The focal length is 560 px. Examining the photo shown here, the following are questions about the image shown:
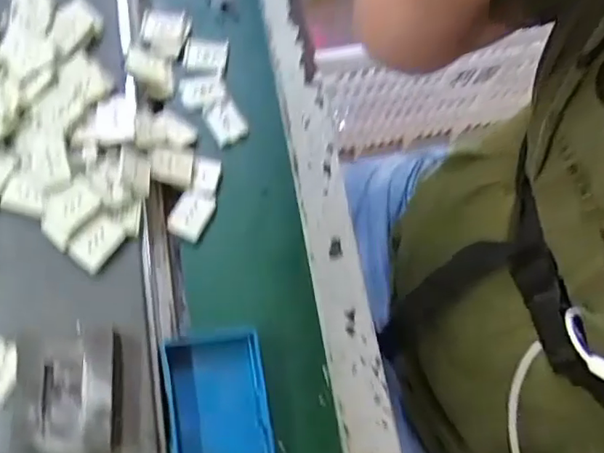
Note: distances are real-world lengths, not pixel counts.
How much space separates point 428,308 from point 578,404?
11.1 cm

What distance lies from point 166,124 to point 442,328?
272mm

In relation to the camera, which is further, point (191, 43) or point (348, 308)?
point (191, 43)

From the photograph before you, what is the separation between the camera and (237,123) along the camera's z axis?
0.476 meters

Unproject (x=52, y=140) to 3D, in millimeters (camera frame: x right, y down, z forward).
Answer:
(-185, -64, 398)

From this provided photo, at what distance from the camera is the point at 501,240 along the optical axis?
1.362ft

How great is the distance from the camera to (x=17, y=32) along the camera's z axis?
43.6 cm

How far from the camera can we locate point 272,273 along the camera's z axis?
0.478 metres

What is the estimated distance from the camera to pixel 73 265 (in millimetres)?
388

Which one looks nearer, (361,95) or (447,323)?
(447,323)

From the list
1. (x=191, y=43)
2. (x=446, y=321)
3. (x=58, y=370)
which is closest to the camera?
(x=58, y=370)

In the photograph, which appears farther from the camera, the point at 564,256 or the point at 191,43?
the point at 191,43

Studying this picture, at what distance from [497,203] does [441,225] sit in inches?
2.23

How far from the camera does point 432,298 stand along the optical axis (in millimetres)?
435

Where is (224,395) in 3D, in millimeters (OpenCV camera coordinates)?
(-56, 122, 394)

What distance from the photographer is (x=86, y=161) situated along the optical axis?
0.409 m

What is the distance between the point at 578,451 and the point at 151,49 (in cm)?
44.5

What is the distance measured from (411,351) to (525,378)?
100mm

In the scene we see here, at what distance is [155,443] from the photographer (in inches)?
14.72

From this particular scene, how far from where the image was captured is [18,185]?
398 mm

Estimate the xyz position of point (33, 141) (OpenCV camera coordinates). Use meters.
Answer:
(-0.203, -0.065, 0.402)

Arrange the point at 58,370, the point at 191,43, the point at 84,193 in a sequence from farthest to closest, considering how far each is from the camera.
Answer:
the point at 191,43
the point at 84,193
the point at 58,370

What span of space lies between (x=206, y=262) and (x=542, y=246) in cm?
24.1
